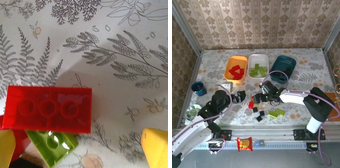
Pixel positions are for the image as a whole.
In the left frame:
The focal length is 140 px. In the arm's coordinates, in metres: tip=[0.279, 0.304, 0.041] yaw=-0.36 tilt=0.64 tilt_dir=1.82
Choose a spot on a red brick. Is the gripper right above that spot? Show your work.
Red brick: pixel (47, 109)
Going straight down, the gripper lands at: (78, 135)
Error right in the image ≈ -0.022 m
Error up in the image ≈ 0.017 m
Image right, in the arm's axes = (cos(yaw), sin(yaw)) = (cos(-0.36), sin(-0.36)) = (0.936, -0.352)
Image up, in the arm's axes = (-sin(yaw), cos(yaw)) = (0.352, 0.936)
Move = error right · image right + error up · image up = -0.022 · (0.936, -0.352) + 0.017 · (0.352, 0.936) = (-0.015, 0.024) m
Target = tip + move = (0.279, 0.304) + (-0.015, 0.024) = (0.264, 0.328) m
Length of the move = √((-0.015)² + 0.024²) = 0.028 m
Lined up (within 0.02 m)? 0.028 ≥ 0.02, so no
